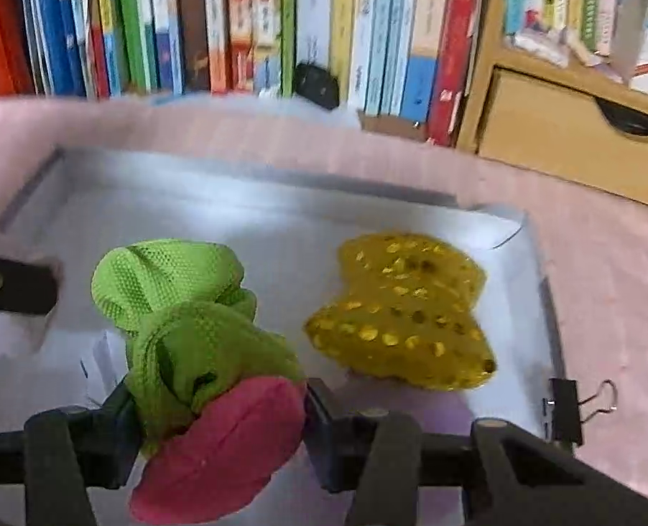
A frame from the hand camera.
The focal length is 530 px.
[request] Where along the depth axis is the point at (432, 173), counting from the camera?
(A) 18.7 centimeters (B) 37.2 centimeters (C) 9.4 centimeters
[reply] (B) 37.2 centimeters
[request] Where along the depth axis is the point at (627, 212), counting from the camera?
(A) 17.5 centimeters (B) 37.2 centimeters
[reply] (B) 37.2 centimeters
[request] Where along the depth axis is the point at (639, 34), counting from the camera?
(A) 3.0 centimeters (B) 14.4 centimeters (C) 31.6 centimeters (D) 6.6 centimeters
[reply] (C) 31.6 centimeters
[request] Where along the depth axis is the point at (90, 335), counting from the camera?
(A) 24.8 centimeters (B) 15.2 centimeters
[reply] (A) 24.8 centimeters
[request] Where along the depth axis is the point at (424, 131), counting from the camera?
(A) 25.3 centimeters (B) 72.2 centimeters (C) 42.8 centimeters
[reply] (C) 42.8 centimeters
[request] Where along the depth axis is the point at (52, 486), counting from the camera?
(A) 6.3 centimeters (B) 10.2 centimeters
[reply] (A) 6.3 centimeters
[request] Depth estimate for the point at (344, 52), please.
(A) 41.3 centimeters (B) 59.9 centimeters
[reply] (A) 41.3 centimeters
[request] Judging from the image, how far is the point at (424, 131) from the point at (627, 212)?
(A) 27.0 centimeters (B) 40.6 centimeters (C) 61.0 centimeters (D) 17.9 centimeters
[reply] (D) 17.9 centimeters
